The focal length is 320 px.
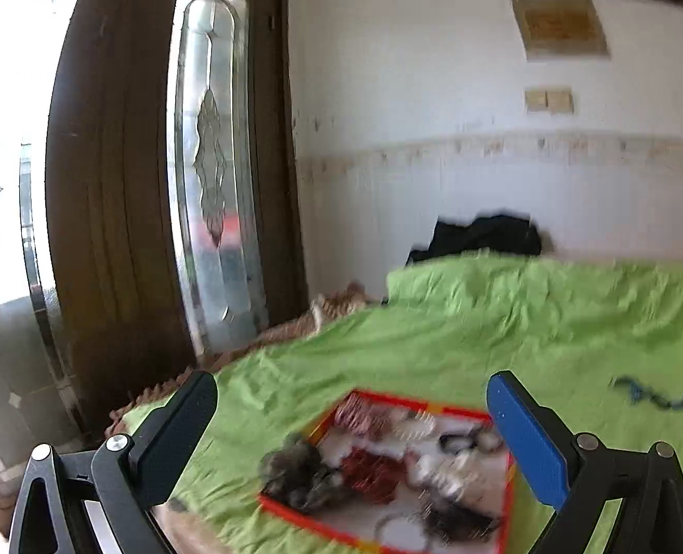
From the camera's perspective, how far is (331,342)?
747mm

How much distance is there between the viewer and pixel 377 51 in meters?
1.056

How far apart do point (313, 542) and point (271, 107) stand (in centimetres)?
141.1

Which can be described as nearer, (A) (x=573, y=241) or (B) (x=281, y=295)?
(A) (x=573, y=241)

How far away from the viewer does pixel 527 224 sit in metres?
0.859

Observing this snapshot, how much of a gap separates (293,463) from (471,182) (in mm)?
1002

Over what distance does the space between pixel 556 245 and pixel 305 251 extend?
1.028m

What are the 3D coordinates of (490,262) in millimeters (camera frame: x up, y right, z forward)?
(39, 403, 797)

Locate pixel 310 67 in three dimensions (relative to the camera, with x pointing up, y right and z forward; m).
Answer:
(0.960, -0.150, 1.230)

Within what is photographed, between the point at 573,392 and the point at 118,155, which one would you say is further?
the point at 118,155

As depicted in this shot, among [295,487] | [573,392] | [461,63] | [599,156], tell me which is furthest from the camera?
[461,63]

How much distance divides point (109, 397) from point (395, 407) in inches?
33.59

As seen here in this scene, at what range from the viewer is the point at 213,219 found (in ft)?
3.473

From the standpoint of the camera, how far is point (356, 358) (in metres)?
0.680

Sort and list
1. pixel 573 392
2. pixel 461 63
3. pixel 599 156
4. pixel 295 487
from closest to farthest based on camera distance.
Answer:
pixel 295 487 < pixel 573 392 < pixel 599 156 < pixel 461 63

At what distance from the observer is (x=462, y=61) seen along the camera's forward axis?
2.931 ft

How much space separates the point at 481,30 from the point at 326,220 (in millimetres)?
1034

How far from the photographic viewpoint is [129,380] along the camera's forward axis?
79.8 cm

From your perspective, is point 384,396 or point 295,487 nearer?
point 295,487

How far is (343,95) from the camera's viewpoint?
3.920 feet

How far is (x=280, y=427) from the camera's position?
43.8cm

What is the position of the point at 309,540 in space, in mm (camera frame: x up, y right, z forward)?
(-276, -37, 250)

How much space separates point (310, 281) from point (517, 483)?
4.109 ft
